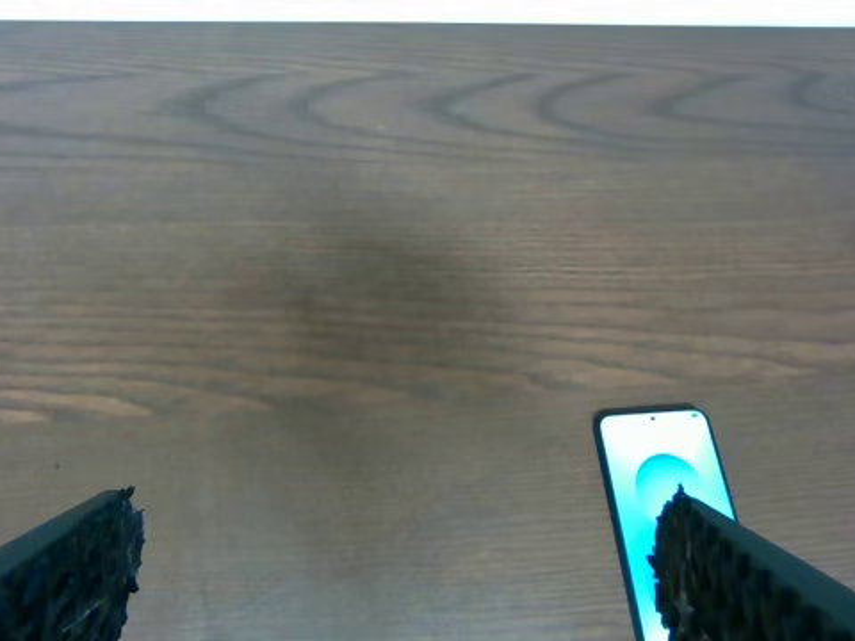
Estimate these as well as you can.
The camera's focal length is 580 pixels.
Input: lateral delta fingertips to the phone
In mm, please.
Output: 160 mm right
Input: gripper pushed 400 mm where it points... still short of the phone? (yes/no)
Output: No
